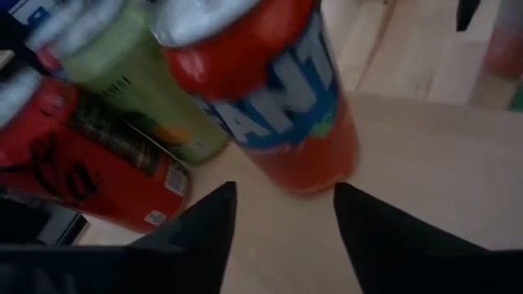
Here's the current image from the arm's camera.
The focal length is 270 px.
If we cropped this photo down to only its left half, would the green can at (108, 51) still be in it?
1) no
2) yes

2) yes

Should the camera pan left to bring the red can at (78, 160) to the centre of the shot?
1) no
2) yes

2) yes

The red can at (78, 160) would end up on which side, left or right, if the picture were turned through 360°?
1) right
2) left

2) left

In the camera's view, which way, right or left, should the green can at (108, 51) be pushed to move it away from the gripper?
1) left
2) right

1) left

